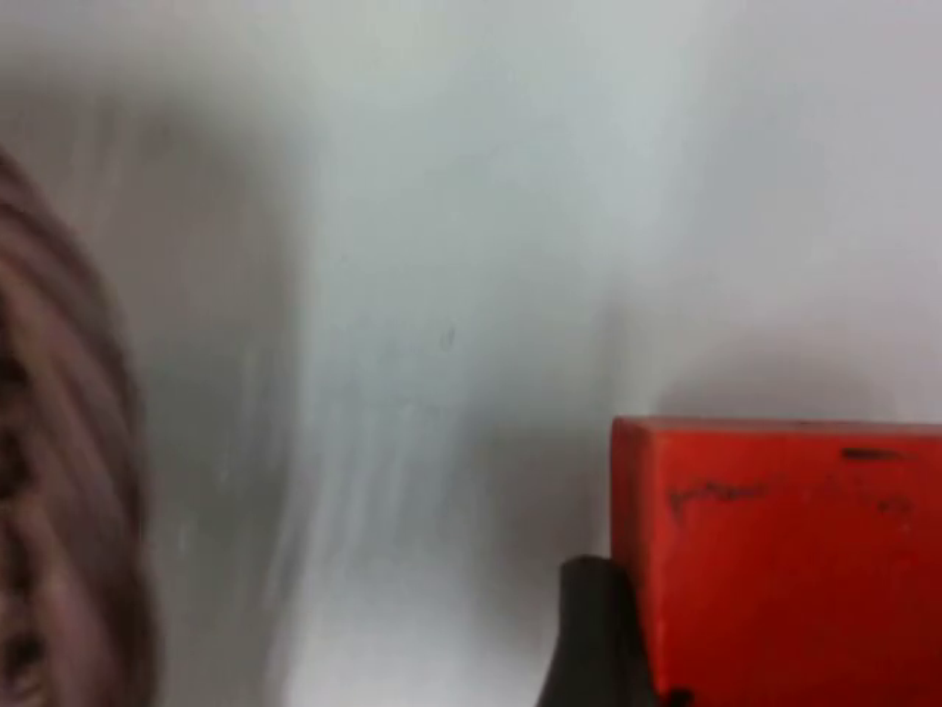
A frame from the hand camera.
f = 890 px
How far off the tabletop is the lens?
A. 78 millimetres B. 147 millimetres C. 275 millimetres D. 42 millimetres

B

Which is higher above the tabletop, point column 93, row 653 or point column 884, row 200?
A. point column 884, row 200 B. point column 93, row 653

B

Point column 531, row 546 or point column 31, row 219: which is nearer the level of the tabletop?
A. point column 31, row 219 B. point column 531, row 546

B

